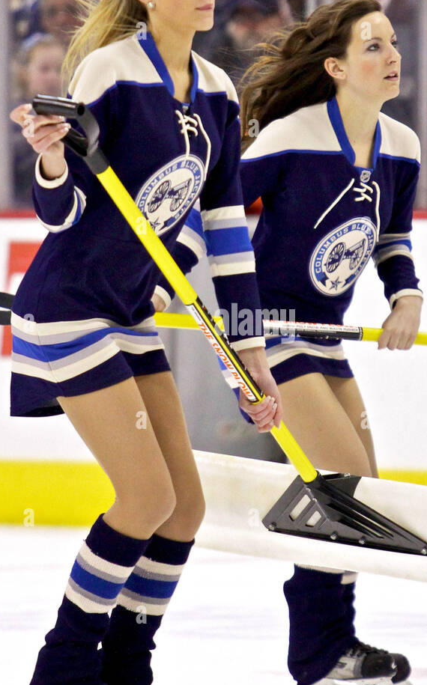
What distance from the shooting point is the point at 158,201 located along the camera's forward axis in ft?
14.8

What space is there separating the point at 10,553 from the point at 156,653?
277 centimetres

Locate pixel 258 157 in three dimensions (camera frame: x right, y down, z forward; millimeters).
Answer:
(82, -335, 5552)

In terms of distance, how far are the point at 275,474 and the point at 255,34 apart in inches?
279

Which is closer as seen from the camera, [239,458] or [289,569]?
[239,458]

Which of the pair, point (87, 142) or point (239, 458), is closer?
point (87, 142)

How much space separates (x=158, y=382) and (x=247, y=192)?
936 mm

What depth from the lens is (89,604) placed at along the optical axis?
4407 mm

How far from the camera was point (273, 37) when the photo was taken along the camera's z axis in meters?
6.12

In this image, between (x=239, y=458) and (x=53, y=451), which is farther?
(x=53, y=451)

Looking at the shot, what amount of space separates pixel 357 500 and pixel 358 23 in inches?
36.7

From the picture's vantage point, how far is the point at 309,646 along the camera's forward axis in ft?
18.4

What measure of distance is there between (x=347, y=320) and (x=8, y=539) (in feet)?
4.19

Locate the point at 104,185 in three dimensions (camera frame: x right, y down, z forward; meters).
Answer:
(-0.15, -0.22, 4.32)

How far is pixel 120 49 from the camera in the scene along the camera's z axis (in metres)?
4.47

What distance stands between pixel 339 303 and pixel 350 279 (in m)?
0.06

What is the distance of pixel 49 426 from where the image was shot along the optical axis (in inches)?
395

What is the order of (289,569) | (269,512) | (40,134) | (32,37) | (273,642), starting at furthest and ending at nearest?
(32,37), (289,569), (273,642), (269,512), (40,134)

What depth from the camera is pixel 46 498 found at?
10.0 metres

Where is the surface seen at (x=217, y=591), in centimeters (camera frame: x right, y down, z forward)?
(1, 65, 799)

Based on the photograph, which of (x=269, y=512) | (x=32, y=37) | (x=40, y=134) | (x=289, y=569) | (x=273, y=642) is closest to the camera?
(x=40, y=134)

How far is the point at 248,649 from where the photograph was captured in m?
6.47

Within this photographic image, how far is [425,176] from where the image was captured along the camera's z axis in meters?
11.5
